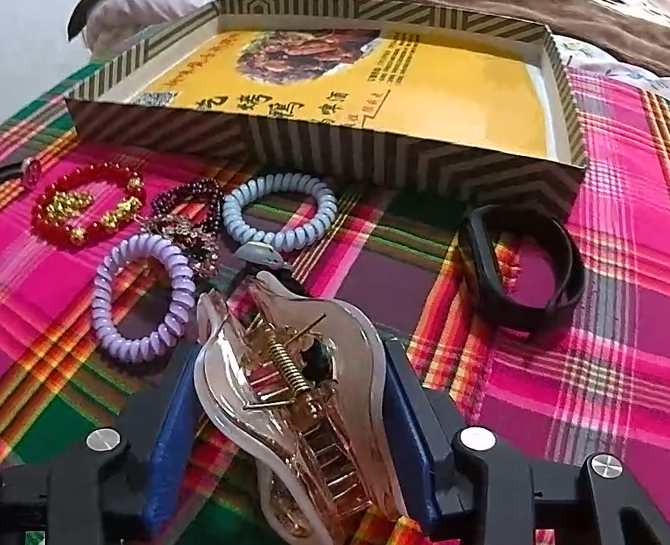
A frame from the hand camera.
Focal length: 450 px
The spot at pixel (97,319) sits 16.9 cm from the camera.
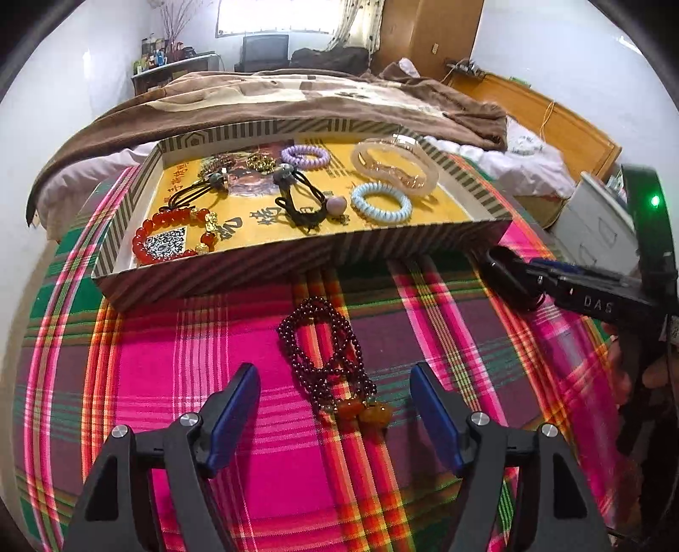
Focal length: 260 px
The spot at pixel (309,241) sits 13.7 cm from the camera.
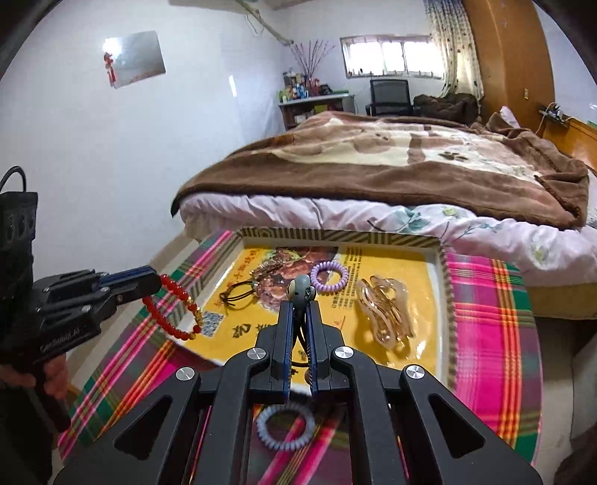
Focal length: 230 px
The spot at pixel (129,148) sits 96.8 cm from the camera.
